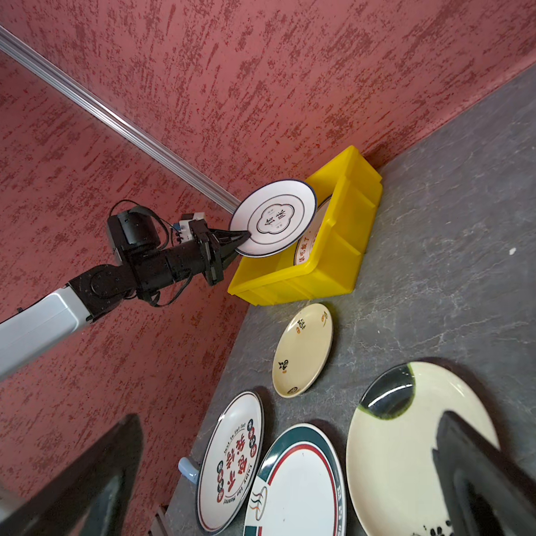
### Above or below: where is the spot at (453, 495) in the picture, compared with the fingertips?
below

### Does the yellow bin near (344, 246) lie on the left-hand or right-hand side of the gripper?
right

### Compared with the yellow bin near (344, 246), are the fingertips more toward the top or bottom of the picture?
bottom

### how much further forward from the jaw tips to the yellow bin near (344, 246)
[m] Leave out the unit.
0.379

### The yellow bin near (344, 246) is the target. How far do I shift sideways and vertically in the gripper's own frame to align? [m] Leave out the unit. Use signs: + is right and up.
[0.100, -0.111]

